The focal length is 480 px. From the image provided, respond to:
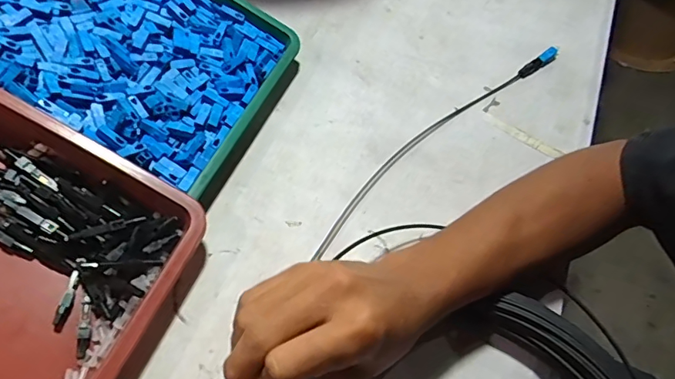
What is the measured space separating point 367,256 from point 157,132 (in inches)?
8.48

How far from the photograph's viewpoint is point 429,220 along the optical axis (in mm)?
418

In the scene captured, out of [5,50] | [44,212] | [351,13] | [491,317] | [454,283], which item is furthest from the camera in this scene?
[351,13]

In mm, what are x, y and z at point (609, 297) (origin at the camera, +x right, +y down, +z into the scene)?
(616, 246, 1095)

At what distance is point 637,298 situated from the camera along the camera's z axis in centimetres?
108.0

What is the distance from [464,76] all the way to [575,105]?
0.114 m

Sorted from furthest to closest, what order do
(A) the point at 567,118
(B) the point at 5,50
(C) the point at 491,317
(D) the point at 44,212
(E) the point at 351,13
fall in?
(E) the point at 351,13, (A) the point at 567,118, (B) the point at 5,50, (D) the point at 44,212, (C) the point at 491,317

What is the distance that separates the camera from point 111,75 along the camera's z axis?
441mm

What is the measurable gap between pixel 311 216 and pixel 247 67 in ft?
0.573

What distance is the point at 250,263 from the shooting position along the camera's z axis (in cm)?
39.9

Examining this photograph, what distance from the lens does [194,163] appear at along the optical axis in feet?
1.410

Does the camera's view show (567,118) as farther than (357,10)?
No

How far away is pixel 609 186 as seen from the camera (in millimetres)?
341

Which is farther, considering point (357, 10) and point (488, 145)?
point (357, 10)

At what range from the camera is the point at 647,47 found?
1511 millimetres

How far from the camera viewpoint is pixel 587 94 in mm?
489

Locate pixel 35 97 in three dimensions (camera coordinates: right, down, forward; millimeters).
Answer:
(-254, -78, 406)

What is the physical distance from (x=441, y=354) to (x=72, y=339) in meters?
0.272

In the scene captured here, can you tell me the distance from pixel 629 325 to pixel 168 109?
110.9cm

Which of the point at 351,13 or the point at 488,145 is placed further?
the point at 351,13

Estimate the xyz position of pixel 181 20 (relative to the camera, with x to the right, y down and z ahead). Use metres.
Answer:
(-0.158, -0.171, 0.488)

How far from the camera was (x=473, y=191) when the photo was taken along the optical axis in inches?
17.17

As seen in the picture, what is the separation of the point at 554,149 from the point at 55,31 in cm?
47.6
